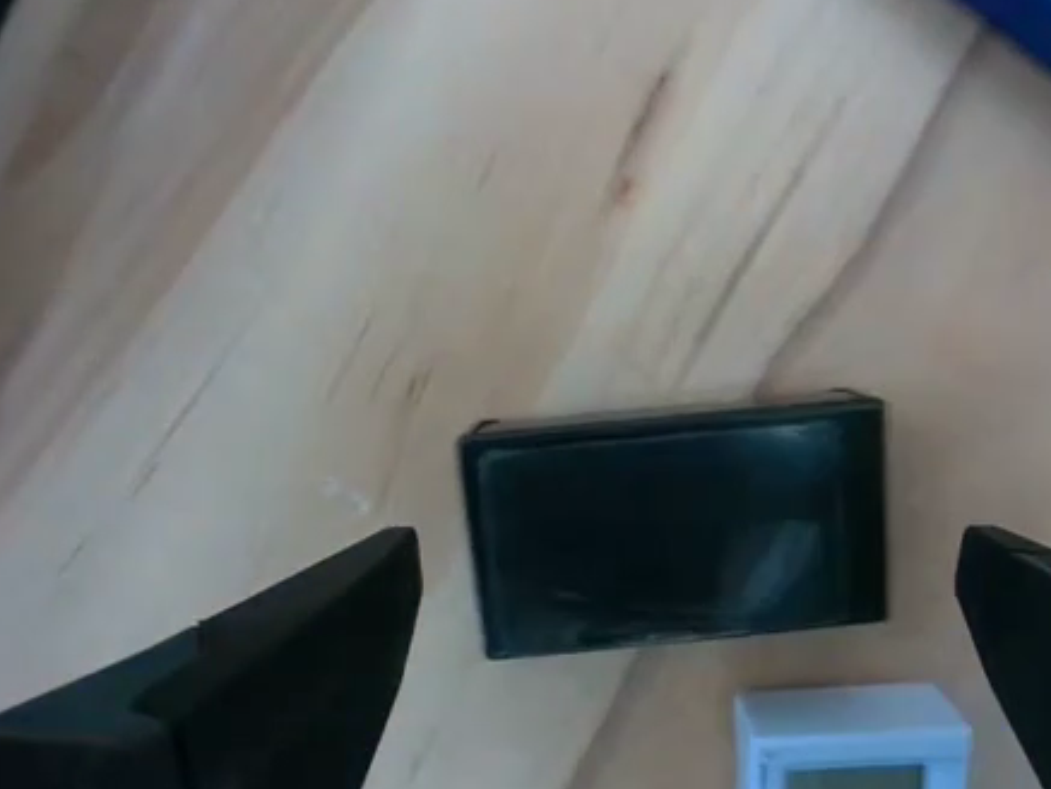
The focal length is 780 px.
Input: If the flat black block at (674, 523) were spun around to face directly away from the small white block at (852, 756), which side of the picture would it be facing, left or right?
Output: left
Input: Is the small white block at (852, 756) lost if only the left half of the frame is kept?
Output: yes
